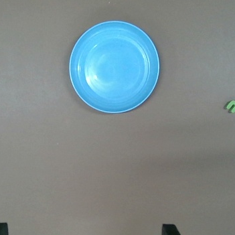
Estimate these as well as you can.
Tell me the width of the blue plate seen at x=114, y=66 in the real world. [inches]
7.9 inches.
